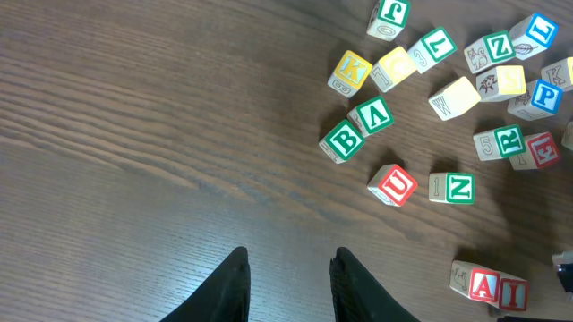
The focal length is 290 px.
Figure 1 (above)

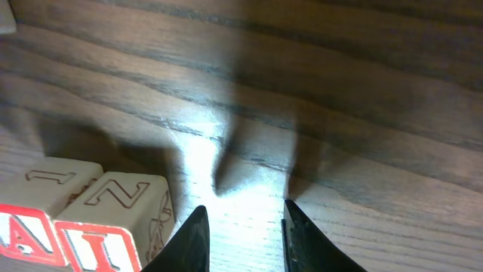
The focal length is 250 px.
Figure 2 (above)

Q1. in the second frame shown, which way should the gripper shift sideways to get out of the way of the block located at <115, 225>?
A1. right

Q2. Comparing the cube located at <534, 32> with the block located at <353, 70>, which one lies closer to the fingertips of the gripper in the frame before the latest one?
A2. the block

